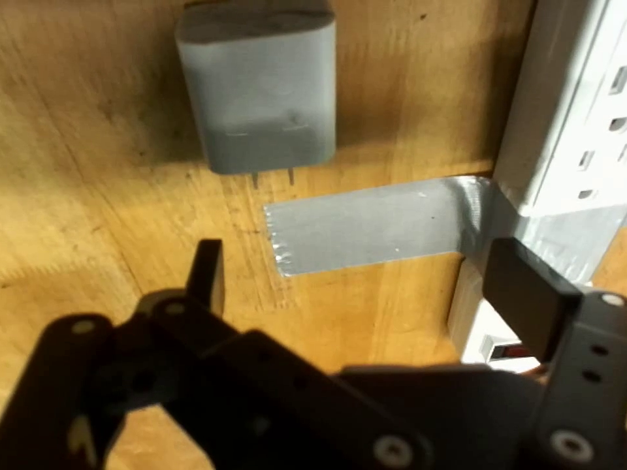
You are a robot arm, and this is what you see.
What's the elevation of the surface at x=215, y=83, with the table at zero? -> around 1.0 inches
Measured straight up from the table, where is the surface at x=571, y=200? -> around 1.1 inches
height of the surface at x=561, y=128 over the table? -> around 1.1 inches
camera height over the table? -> around 5.9 inches
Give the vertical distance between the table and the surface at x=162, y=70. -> around 0.0 inches
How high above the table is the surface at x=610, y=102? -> around 1.1 inches
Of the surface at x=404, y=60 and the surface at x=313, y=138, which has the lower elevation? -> the surface at x=404, y=60
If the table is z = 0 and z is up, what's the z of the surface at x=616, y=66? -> around 1.1 inches
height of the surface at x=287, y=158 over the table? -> around 1.1 inches
